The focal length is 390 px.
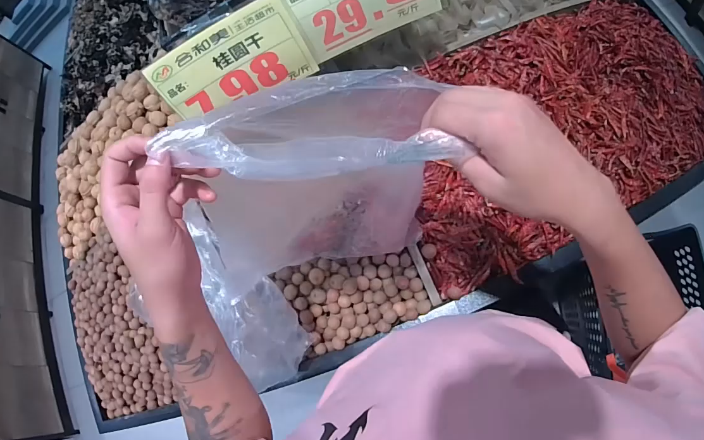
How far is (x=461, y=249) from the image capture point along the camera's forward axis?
1.880ft

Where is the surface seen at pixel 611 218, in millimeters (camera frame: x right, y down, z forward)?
(187, -3, 233)

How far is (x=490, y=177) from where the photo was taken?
238 mm

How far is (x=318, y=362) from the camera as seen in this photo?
59.7cm

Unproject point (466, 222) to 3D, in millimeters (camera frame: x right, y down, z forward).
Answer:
(177, 3, 578)

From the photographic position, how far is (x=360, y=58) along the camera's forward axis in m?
0.647

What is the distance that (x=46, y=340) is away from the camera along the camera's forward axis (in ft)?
6.237

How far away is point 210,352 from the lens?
302 mm

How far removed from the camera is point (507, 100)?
0.741 feet

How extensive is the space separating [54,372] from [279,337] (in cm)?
236.5

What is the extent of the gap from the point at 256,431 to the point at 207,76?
1.489 ft

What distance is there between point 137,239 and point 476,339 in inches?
13.11

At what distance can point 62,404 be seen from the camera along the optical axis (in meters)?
1.758

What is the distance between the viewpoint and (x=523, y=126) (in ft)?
0.719

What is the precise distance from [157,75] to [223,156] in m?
0.314

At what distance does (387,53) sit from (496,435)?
610mm

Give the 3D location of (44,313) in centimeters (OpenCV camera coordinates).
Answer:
(-211.5, 63.7, 199.7)

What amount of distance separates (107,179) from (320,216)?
240mm
